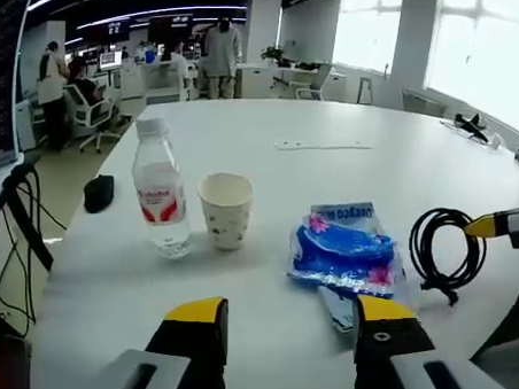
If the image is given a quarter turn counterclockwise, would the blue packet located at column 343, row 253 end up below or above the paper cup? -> above
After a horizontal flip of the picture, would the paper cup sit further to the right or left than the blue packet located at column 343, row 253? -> right
